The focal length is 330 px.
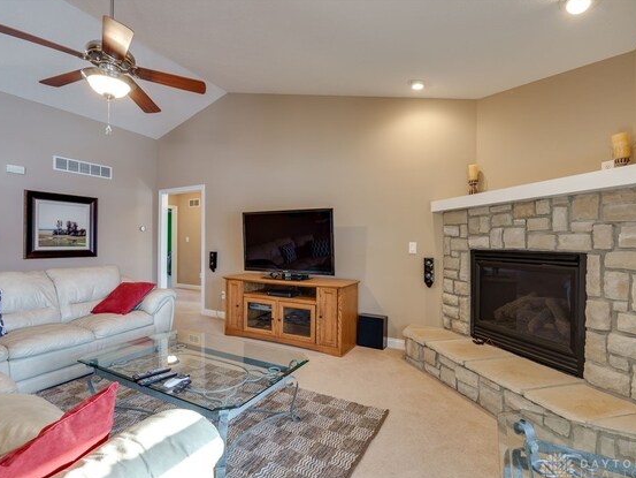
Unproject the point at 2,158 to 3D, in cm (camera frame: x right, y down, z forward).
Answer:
(-361, -92, 354)

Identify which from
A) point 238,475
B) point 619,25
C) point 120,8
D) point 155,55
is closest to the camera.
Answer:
point 238,475

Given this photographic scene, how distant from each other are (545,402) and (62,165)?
18.1 ft

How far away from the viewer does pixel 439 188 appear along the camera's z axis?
3.65 meters

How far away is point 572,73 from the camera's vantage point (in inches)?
111

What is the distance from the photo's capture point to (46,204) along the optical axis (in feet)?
12.9

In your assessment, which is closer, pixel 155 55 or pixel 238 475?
pixel 238 475

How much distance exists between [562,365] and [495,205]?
1.34 m

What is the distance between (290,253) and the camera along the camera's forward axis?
392 centimetres

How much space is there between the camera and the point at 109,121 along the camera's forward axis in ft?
14.8

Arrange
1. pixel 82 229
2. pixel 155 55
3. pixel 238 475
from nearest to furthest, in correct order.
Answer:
pixel 238 475 → pixel 155 55 → pixel 82 229

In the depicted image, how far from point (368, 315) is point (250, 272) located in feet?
5.84

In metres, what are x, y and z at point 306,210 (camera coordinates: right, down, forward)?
(-0.14, -0.33, 3.77)

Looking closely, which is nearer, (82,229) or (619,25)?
(619,25)

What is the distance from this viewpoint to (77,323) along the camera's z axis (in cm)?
296

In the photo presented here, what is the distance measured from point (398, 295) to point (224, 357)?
2.14 m

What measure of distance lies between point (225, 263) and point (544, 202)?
12.8ft

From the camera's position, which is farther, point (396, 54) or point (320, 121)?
point (320, 121)

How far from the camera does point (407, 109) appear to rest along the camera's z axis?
3.76 meters

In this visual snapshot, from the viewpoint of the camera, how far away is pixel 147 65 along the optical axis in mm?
3776

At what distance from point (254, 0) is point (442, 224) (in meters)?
2.70

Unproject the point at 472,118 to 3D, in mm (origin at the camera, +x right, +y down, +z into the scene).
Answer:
(1622, -1279, 3563)

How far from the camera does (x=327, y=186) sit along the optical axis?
4.13 meters
